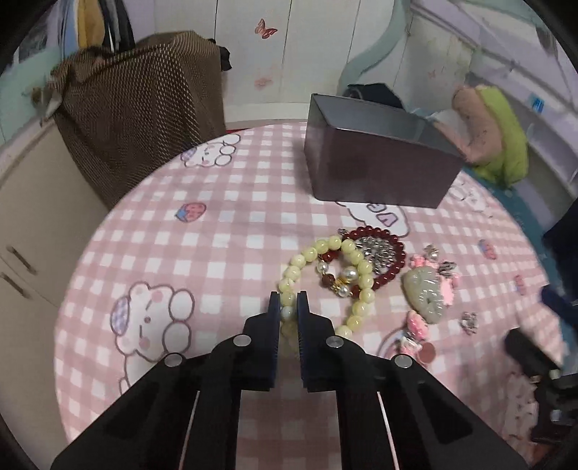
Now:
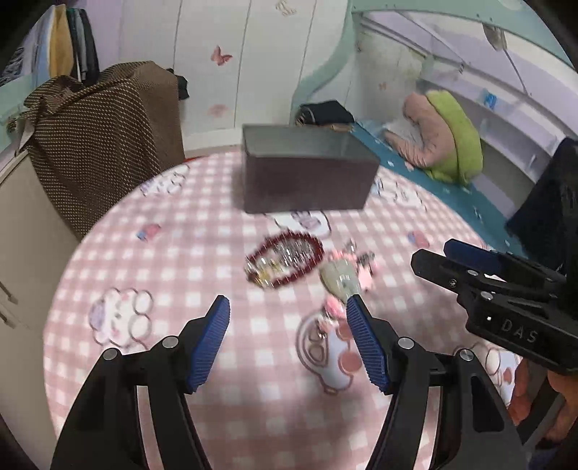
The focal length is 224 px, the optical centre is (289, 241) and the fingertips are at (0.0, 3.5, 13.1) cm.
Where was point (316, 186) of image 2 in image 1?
[396, 174]
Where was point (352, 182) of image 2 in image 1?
[433, 175]
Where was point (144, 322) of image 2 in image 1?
[183, 332]
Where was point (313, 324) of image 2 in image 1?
[393, 345]
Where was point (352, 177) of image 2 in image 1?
[434, 170]
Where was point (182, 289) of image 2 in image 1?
[235, 292]
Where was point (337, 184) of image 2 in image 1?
[420, 176]
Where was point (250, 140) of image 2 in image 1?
[325, 108]
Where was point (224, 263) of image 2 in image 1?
[290, 260]
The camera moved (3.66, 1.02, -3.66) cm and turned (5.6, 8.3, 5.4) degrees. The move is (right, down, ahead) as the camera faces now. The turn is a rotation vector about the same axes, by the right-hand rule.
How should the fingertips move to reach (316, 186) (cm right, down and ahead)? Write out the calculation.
Match in image 1: (396, 174)
Lens distortion: too large to triangulate
Depth ≈ 22.3 cm
Right of the camera ≈ 2.8 cm
Down from the camera ≈ -5.7 cm
Offset = (right, down, depth) - fingertips = (2.8, -5.7, 22.3) - (0.0, 3.5, 13.1) = (2.8, -9.2, 9.2) cm
Would closing now pinch that exact spot? no
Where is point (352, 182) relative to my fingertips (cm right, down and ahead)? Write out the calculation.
Match in image 1: (433, 175)
Lens distortion: too large to triangulate
Depth ≈ 22.9 cm
Right of the camera ≈ 6.7 cm
Down from the camera ≈ -6.5 cm
Offset = (right, down, depth) - fingertips = (6.7, -6.5, 22.9) - (0.0, 3.5, 13.1) = (6.7, -10.0, 9.8) cm
Would closing now pinch that exact spot? no
